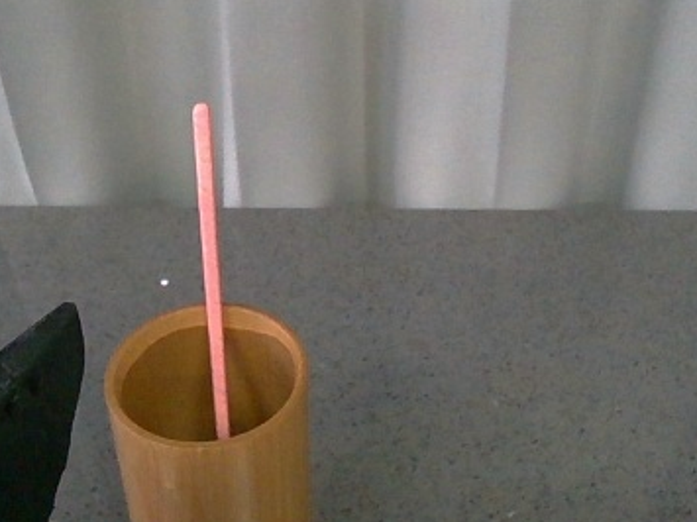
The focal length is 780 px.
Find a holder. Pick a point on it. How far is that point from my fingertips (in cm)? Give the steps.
Where the fingertips would meet: pixel (386, 326), depth ≈ 10.0 cm
Holder: pixel (211, 475), depth ≈ 28.8 cm
Ahead = object depth - fingertip depth = 28.8 - 10.0 = 18.8 cm
Right of the fingertips ≈ -5.0 cm
Down from the fingertips ≈ 9.8 cm
Distance = √(ahead² + right² + down²) = √(18.8² + (-5.0)² + 9.8²) = 21.8 cm
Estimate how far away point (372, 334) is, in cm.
51.8
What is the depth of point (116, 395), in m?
0.303
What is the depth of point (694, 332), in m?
0.515
